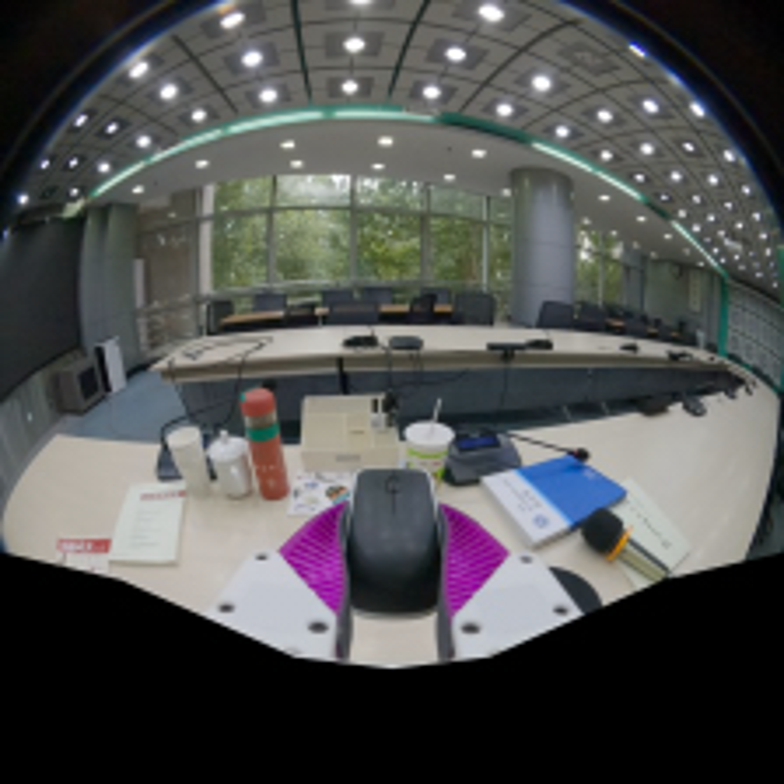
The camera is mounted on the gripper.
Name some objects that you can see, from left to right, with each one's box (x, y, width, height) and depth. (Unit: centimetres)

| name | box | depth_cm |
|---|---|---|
| white paper cup | [164, 427, 46, 67] | 49.1 |
| white bottle | [210, 430, 42, 67] | 52.1 |
| red bottle | [242, 388, 48, 112] | 50.5 |
| beige desk organizer box | [301, 396, 101, 76] | 70.0 |
| white paper cup | [406, 420, 49, 63] | 55.0 |
| blue and white book | [483, 455, 143, 95] | 52.8 |
| black and orange microphone | [581, 508, 87, 73] | 38.8 |

